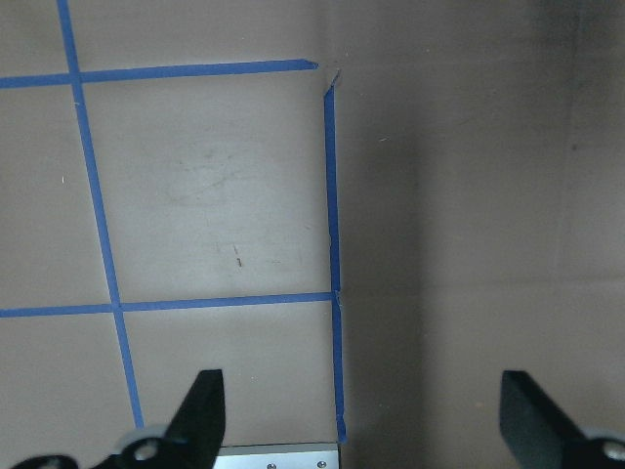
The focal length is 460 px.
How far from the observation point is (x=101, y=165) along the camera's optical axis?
0.449 metres

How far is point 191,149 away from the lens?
0.446 meters

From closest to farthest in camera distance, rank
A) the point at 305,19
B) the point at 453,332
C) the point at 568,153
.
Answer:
the point at 305,19 < the point at 568,153 < the point at 453,332

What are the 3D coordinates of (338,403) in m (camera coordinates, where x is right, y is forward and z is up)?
(0.020, 0.531, -0.197)

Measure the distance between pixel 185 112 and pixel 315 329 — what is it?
263mm

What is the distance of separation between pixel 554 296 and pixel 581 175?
5.25 inches

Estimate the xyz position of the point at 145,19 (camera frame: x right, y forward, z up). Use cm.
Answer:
(-15.8, 41.2, 19.4)

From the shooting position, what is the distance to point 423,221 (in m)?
0.471

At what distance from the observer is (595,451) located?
9.4 cm

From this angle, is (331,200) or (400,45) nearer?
(400,45)

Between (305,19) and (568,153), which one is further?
(568,153)

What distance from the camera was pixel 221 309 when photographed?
495 millimetres

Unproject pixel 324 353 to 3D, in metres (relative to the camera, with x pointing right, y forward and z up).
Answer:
(0.004, 0.513, -0.134)

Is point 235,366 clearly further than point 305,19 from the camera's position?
Yes

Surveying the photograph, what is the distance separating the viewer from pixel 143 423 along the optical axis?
1.760 feet

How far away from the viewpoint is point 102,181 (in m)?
0.454

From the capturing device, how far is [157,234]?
0.470m

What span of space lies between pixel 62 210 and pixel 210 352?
0.214 m

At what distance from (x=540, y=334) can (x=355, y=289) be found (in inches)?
8.52

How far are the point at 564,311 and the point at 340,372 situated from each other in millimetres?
259

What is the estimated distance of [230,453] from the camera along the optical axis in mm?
536

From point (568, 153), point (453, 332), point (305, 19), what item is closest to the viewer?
point (305, 19)

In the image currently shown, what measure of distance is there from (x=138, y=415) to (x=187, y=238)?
22.9 centimetres
